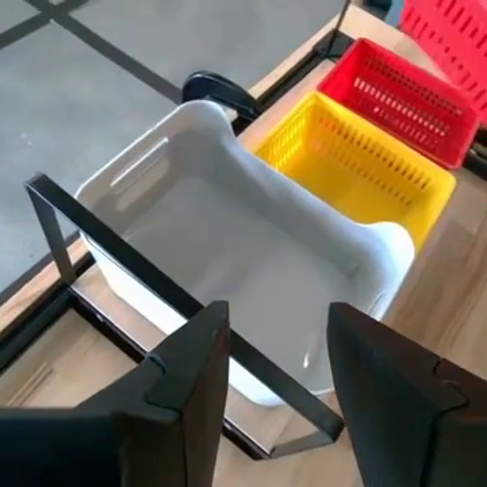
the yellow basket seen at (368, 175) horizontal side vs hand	Right.
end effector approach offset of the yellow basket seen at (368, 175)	0.342 meters.
